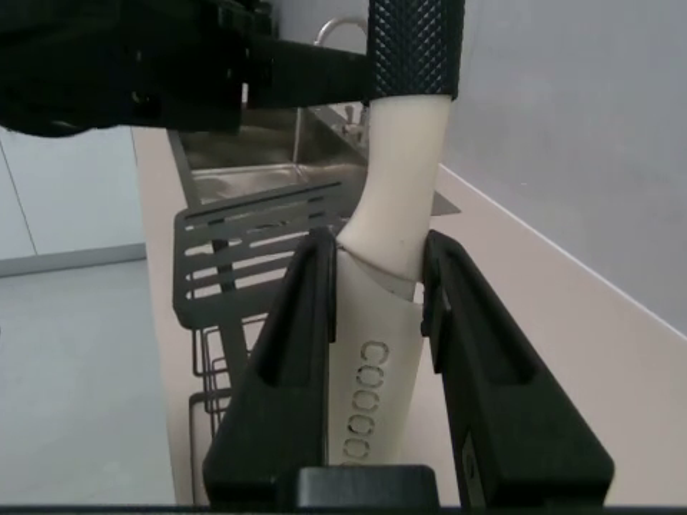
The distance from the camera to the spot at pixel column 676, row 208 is 0.56 m.
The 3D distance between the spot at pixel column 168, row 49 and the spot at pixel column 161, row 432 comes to 1.27 m.
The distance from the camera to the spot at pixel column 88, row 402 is 1.31 m.
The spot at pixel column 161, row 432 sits 1.23 m from the camera.
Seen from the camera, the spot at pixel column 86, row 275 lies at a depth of 1.79 m.
